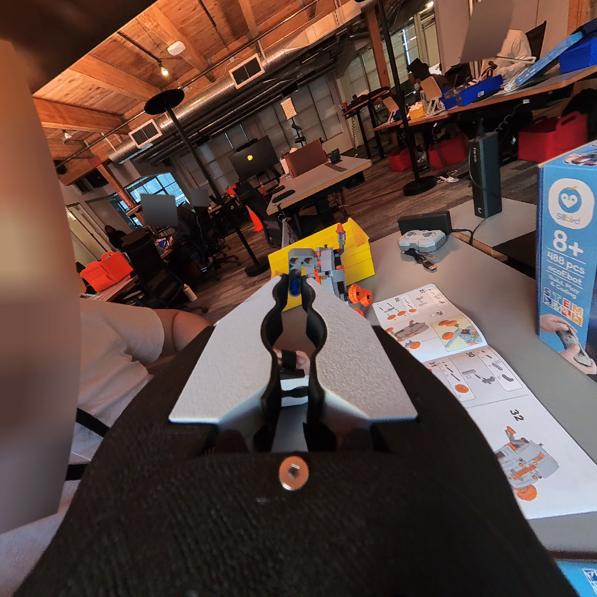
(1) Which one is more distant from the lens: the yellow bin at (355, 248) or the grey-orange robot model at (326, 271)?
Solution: the yellow bin
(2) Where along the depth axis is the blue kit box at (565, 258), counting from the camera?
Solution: 24.1 centimeters
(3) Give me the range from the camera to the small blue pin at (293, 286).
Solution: 14.1 centimeters
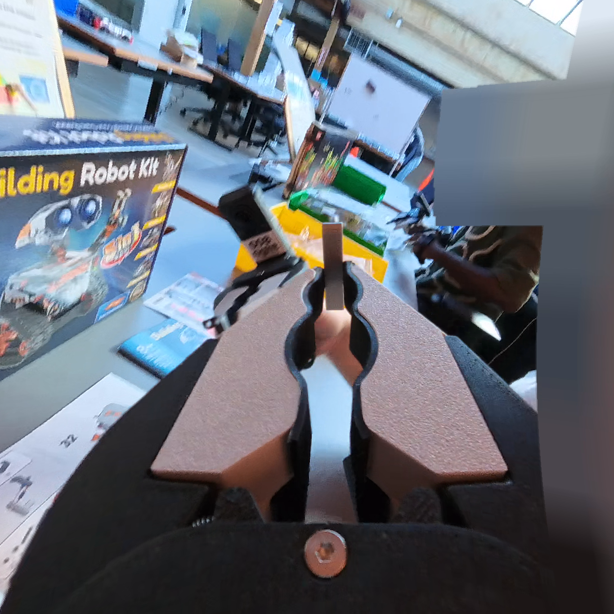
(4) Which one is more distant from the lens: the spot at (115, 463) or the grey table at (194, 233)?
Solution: the grey table at (194, 233)
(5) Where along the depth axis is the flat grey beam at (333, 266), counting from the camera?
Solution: 14.0 centimeters
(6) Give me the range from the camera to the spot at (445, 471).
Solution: 6.3 centimeters
